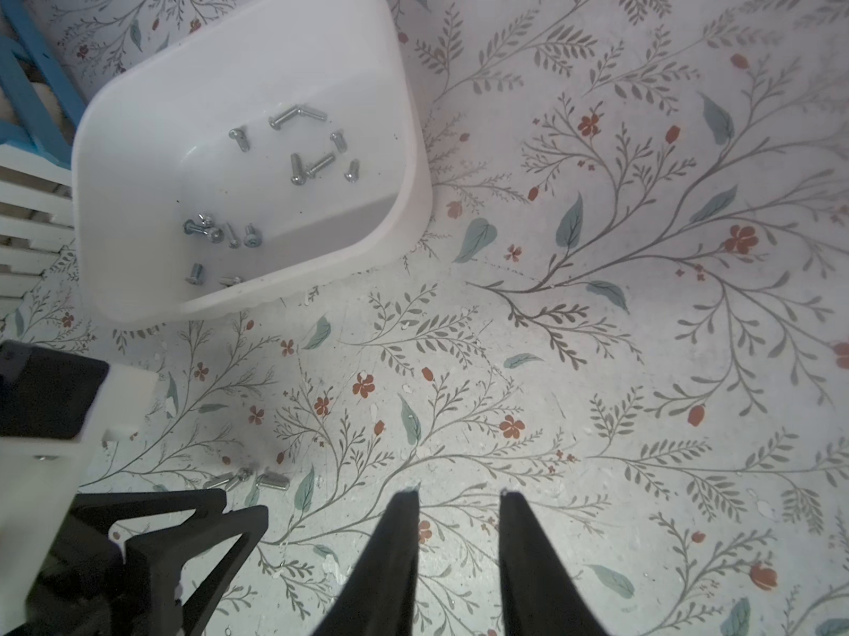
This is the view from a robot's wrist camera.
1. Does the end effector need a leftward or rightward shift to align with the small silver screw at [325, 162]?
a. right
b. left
b
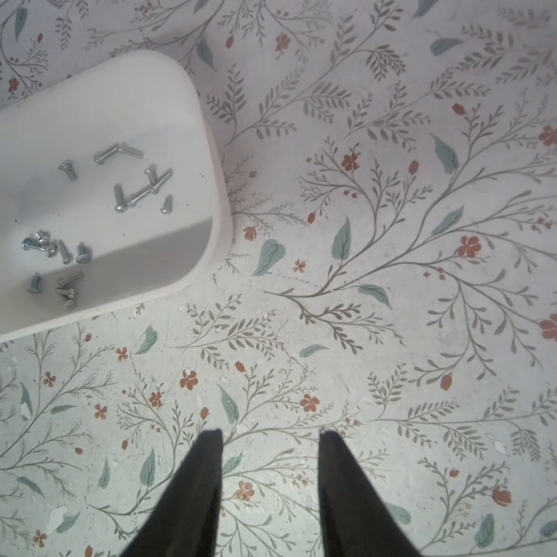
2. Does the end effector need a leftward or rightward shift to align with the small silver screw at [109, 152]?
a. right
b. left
b
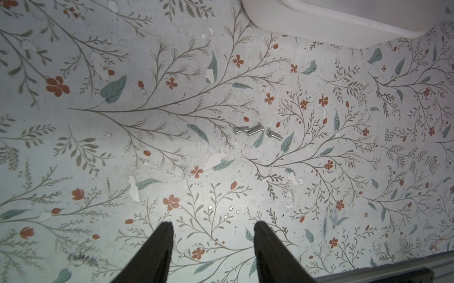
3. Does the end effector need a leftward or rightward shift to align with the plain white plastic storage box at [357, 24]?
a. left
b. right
b
